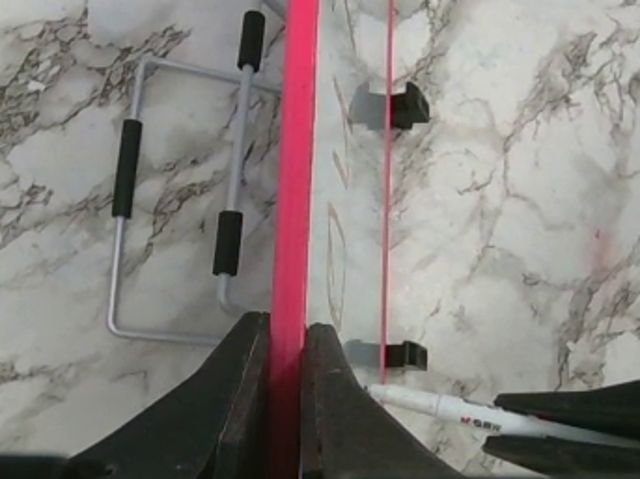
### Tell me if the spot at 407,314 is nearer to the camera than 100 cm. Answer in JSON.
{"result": true}

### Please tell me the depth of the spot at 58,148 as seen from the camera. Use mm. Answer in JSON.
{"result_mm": 375}

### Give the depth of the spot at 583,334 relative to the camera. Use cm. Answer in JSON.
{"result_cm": 48.3}

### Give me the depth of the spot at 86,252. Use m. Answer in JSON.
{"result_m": 0.370}

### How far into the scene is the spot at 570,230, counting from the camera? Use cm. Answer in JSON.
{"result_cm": 49.6}

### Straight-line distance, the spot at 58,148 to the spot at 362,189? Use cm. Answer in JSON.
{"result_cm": 17.1}

